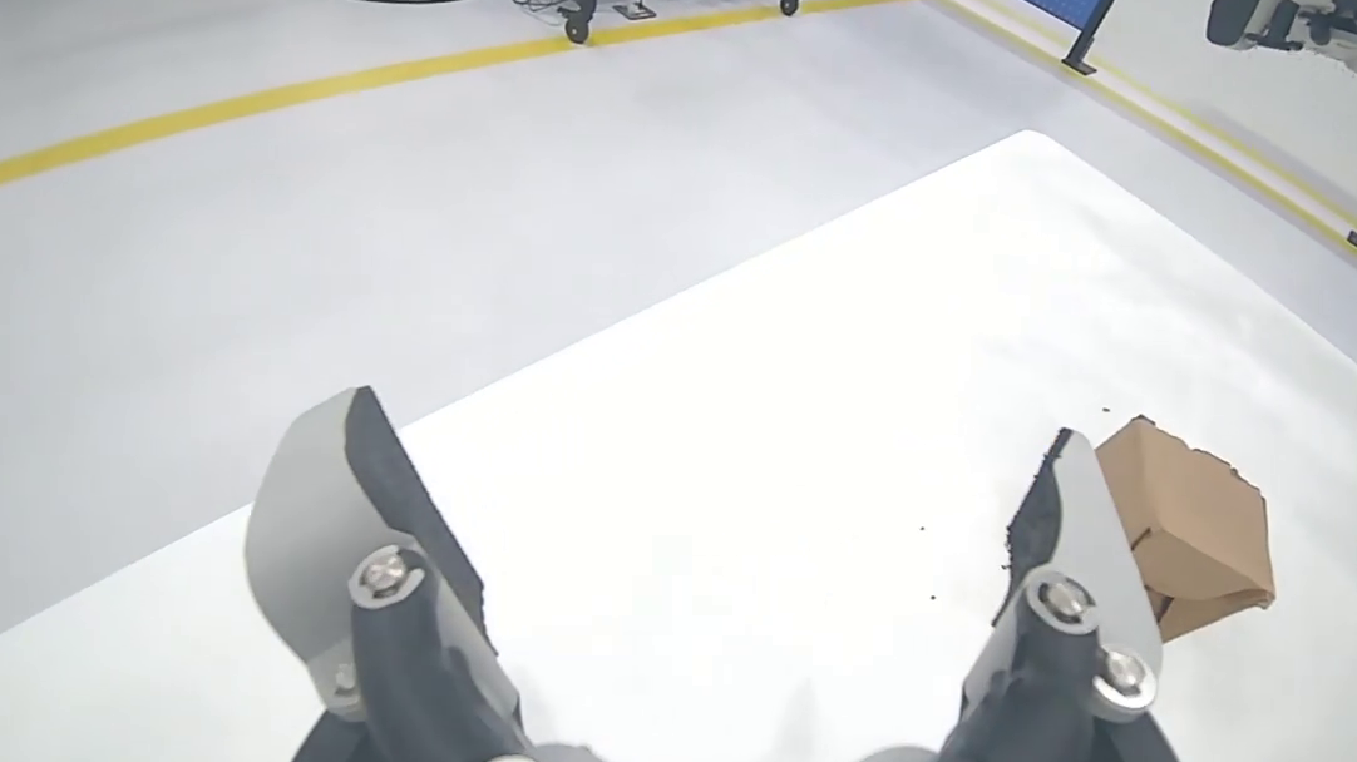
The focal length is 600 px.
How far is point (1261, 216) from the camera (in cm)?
222.2
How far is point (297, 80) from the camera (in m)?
1.442
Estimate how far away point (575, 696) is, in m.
0.250
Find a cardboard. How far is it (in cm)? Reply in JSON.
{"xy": [1193, 520], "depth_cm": 28.2}
